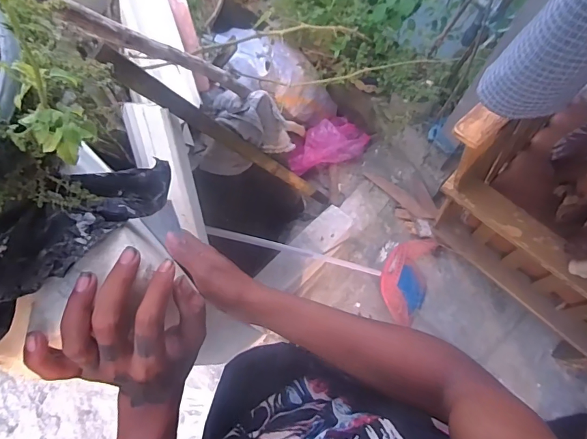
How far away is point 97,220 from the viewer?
29.4 centimetres

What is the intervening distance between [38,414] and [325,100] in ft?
5.765

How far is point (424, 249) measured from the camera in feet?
4.935

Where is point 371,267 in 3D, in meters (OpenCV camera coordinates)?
(0.284, 0.174, 1.452)

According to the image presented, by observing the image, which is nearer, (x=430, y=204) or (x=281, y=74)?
(x=281, y=74)

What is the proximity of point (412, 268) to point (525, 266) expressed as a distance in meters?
0.371

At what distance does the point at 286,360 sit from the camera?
1.830ft

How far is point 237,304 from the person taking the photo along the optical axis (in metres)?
0.446

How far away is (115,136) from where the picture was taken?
1.438m

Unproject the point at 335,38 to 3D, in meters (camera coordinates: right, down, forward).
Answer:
(0.135, -0.578, 1.287)

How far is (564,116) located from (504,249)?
18.64 inches

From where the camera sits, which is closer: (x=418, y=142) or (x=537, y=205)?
(x=537, y=205)

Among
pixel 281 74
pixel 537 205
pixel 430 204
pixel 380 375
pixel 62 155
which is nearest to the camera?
pixel 62 155

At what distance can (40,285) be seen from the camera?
289 millimetres

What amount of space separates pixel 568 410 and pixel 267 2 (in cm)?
183.1

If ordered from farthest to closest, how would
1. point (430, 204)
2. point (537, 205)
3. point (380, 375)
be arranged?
point (430, 204) → point (537, 205) → point (380, 375)

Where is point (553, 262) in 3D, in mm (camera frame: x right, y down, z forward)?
(600, 100, 912)

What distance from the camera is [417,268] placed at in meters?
1.474

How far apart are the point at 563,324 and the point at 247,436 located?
110.3 cm

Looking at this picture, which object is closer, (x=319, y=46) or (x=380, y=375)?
(x=380, y=375)

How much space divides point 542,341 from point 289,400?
1241 millimetres

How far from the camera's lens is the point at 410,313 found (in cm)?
141.7

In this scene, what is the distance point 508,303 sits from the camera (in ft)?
4.642
